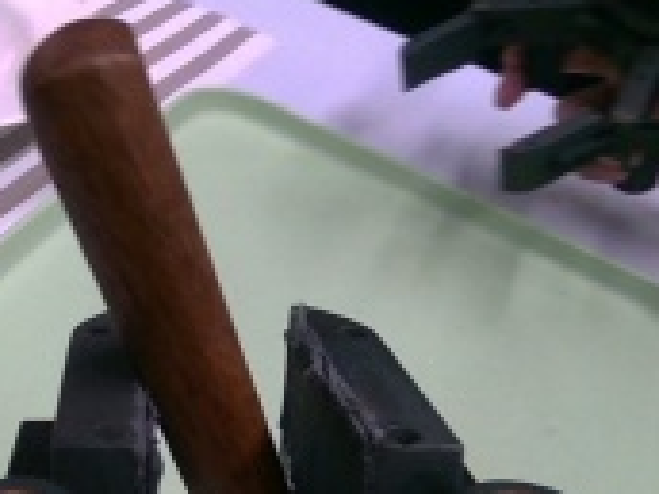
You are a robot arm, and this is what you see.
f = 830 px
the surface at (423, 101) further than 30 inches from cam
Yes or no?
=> No
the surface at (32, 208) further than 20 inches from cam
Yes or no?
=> No
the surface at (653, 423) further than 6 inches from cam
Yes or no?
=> Yes
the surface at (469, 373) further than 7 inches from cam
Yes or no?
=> Yes
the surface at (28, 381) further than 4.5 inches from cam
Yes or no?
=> Yes
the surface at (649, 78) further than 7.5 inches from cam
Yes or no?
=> Yes
